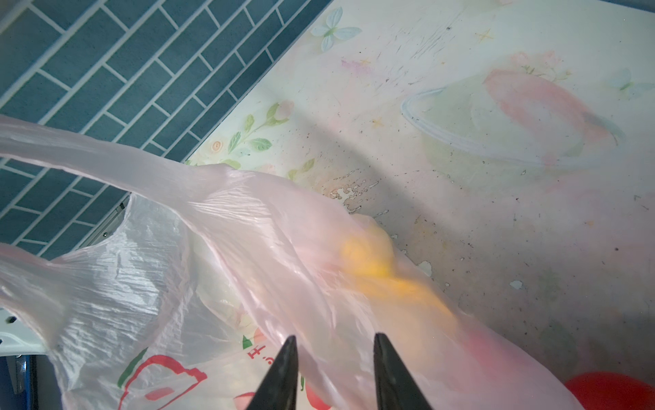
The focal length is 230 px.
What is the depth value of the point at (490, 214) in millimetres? The camera sees the point at (490, 214) at a depth of 302 mm.
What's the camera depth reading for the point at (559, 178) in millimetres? The point at (559, 178) sits 292 mm from the camera.
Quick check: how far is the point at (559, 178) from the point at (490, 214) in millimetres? In the real scene, the point at (559, 178) and the point at (490, 214) are separated by 93 mm, point to point.
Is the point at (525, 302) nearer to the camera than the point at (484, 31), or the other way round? Between the point at (525, 302) and the point at (484, 31), the nearer to the camera turns out to be the point at (525, 302).
